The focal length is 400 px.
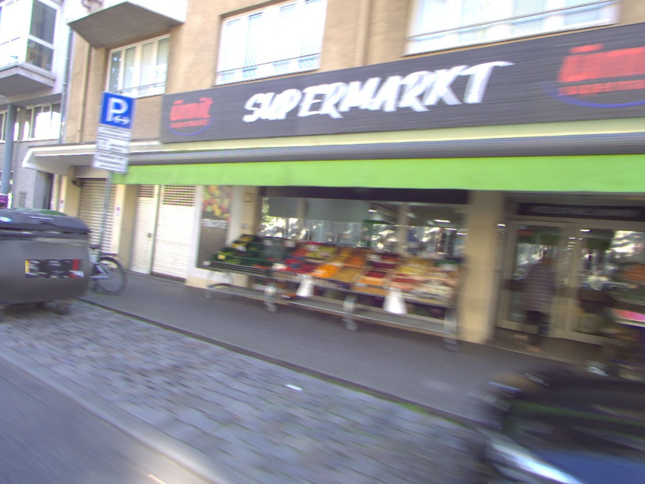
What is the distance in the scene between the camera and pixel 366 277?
264 inches

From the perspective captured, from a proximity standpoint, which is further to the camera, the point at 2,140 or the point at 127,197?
the point at 2,140

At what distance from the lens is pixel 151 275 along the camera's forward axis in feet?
37.1

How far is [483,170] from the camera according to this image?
4.27 m

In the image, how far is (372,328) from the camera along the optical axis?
6942 mm

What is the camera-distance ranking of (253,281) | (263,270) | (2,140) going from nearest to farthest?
(263,270)
(253,281)
(2,140)

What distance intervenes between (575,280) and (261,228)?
243 inches

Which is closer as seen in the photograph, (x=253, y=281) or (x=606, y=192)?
(x=606, y=192)

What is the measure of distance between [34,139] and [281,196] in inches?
535

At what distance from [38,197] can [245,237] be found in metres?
11.7

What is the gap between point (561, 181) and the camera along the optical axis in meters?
3.89

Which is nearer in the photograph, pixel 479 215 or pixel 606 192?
pixel 606 192

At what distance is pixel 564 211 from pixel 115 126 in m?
8.58

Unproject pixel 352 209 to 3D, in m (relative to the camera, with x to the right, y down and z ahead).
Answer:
(0.97, -1.01, 12.83)

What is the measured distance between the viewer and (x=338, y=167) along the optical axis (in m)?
5.20

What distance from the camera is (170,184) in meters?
6.94

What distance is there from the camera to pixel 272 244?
27.7 feet

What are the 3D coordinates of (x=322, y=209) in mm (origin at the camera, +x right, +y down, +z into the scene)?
(6, -893, 11310)

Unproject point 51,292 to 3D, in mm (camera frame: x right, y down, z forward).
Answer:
(-3873, 696, 5658)

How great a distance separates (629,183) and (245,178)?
182 inches

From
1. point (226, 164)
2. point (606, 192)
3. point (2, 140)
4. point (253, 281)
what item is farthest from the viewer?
point (2, 140)

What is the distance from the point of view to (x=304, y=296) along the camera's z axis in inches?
266

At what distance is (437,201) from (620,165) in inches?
133
